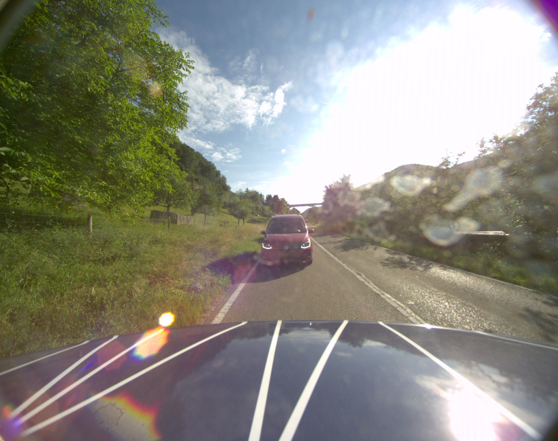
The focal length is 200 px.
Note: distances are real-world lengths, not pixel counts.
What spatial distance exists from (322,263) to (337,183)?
88.4 ft

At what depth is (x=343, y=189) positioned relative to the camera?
3163 cm

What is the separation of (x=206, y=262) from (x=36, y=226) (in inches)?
195

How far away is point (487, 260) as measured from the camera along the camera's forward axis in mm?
6883

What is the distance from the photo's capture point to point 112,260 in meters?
5.40

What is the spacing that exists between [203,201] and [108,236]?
17602 mm

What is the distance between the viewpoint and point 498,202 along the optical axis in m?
7.16

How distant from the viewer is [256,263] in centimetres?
787

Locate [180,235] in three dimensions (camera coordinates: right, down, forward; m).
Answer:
(-4.69, 0.62, 9.19)

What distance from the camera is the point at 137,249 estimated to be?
6.82m

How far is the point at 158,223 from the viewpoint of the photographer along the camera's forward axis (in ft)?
48.1

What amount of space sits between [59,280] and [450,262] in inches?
405

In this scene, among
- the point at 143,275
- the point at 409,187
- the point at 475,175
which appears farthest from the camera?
the point at 409,187

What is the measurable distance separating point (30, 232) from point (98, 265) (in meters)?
2.79

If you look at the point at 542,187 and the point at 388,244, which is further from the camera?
the point at 388,244

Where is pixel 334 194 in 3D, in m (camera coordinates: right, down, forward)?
(8.54, -4.35, 30.72)

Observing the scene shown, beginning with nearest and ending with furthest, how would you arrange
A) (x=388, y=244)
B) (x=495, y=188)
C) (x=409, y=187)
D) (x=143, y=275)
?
(x=143, y=275) → (x=495, y=188) → (x=388, y=244) → (x=409, y=187)

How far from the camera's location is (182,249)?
7.44m

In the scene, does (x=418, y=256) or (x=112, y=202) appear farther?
(x=418, y=256)

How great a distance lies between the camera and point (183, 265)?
555 cm

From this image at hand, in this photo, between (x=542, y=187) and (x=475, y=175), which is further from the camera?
(x=475, y=175)

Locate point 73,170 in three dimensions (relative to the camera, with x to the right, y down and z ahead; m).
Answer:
(-7.64, -1.93, 7.26)

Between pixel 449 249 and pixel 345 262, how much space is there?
231 inches
